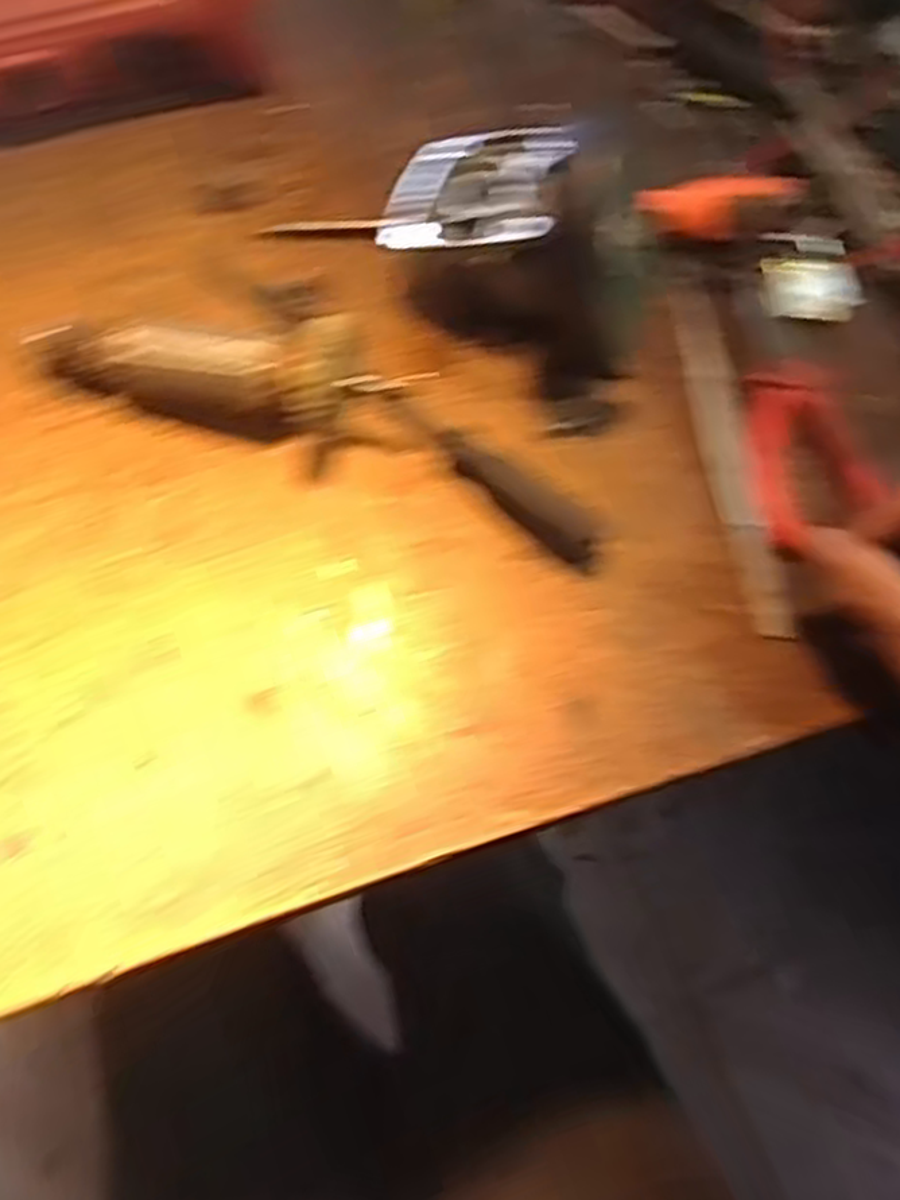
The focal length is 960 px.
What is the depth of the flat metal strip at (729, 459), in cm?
41.6
